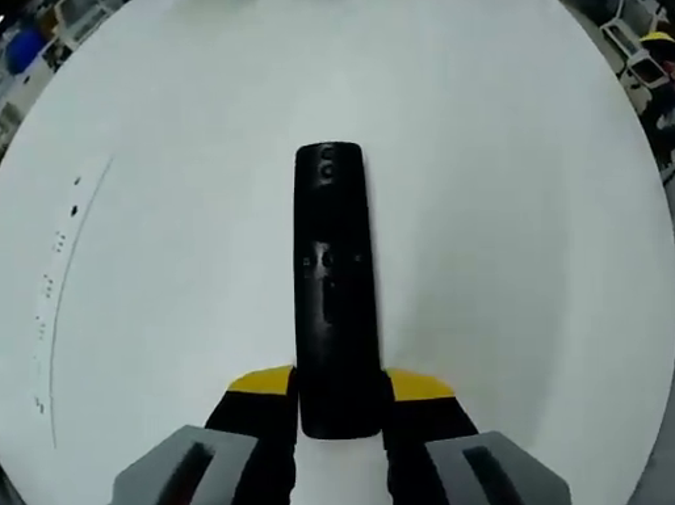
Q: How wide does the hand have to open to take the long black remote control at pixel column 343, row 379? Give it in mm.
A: About 35 millimeters
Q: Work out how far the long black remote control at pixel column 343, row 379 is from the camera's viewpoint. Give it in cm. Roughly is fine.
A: About 11 centimeters
